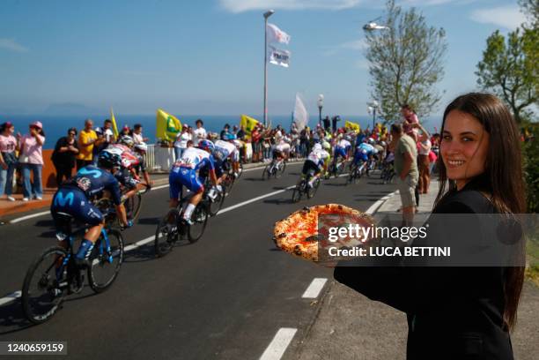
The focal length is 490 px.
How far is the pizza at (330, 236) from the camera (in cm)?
175.5
